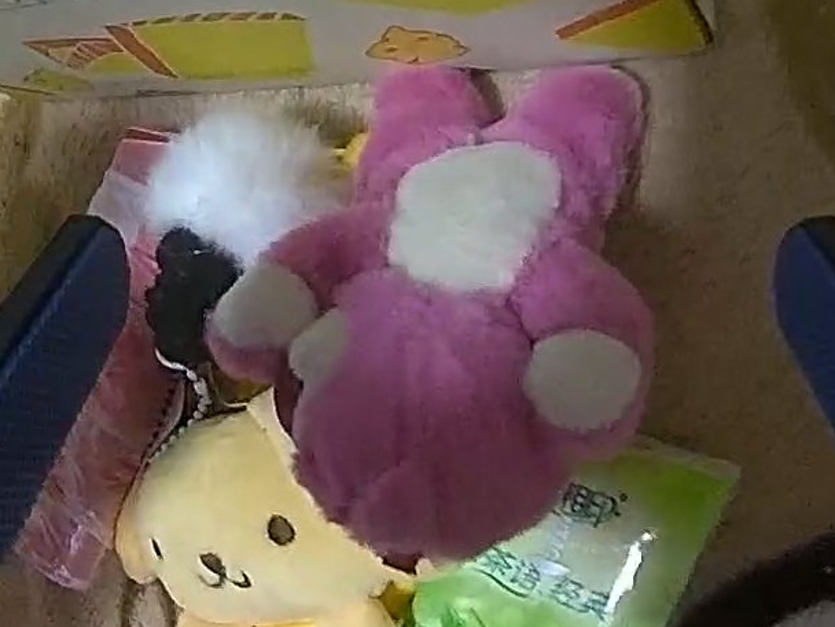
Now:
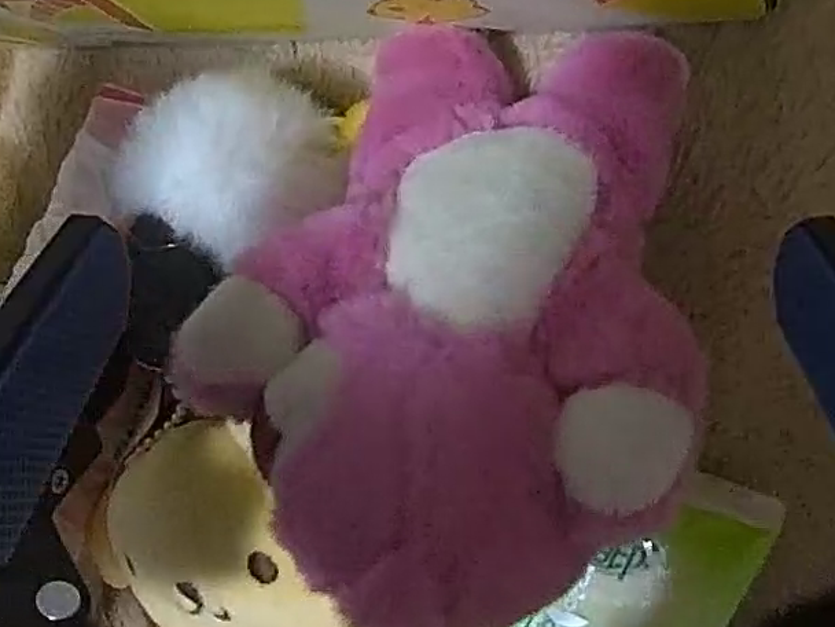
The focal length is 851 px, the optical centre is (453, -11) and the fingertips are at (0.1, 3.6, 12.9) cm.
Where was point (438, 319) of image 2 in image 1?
[431, 286]
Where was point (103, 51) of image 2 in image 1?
[126, 101]
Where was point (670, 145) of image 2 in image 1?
[624, 155]
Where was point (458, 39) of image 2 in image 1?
[443, 76]
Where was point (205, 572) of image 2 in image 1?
[227, 541]
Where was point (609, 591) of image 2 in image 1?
[584, 539]
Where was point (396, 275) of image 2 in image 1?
[395, 255]
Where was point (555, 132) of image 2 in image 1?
[525, 145]
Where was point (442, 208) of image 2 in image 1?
[433, 204]
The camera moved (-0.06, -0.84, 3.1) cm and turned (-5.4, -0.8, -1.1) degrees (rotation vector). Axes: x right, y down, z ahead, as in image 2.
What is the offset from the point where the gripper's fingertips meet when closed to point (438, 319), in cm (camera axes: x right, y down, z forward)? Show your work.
Same point in image 1: (431, 286)
Lens distortion: significant, but it mostly cancels in the depth
Corrected for the turn = (431, 286) rotated by (5.4, 0.8, 1.1) degrees = (439, 198)
Parallax in y = 198 - 319 = -121 px
Pixels from centre = 198 - (-11) = 209 px
Depth = (focal length * move down - pixels from centre * move ahead) / parallax = (851 * (-0.84) - 209 * 3.1) / (-121) = (-714.84 - 647.9) / (-121) = -1362.74 / (-121) = 11.3 cm
Right of the camera: about -0.2 cm
Down from the camera: about 4.6 cm
Offset = (right, down, depth) - fingertips = (-0.2, 4.6, 11.3) - (0.1, 3.6, 12.9) = (-0.3, 1.0, -1.6) cm
Would closing now pinch that exact spot? yes
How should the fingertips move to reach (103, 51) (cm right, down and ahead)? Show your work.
Same point in image 1: (126, 101)
Lens distortion: significant, but it mostly cancels in the depth
Corrected for the turn = (126, 101) rotated by (5.4, 0.8, 1.1) degrees = (141, 14)
Parallax in x = 141 - 103 = 38 px
Pixels from centre = 141 - 453 = -312 px
Depth = (focal length * move right - pixels from centre * move ahead) / parallax = (851 * (-0.06) - (-312) * 3.1) / 38 = (-51.06 - (-967.2)) / 38 = 916.14 / 38 = 24.1 cm
Right of the camera: about -10.6 cm
Down from the camera: about 1.9 cm
Offset = (right, down, depth) - fingertips = (-10.6, 1.9, 24.1) - (0.1, 3.6, 12.9) = (-10.7, -1.7, 11.2) cm
Would closing now pinch that exact spot? no
